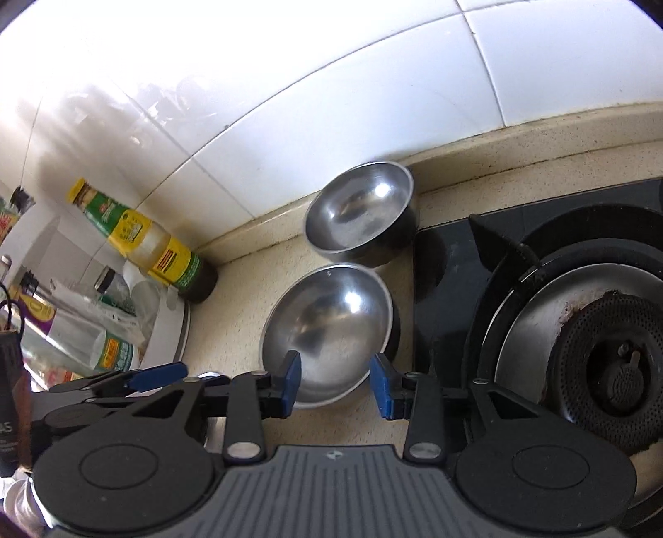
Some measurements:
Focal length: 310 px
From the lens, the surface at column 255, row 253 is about four hundred forty millimetres away.
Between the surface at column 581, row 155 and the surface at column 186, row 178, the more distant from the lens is the surface at column 186, row 178.
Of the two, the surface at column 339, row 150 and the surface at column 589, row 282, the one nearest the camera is the surface at column 589, row 282.
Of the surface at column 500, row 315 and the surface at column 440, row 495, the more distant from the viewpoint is the surface at column 500, row 315.
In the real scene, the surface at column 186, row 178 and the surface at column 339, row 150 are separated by two hundred two millimetres, point to point.
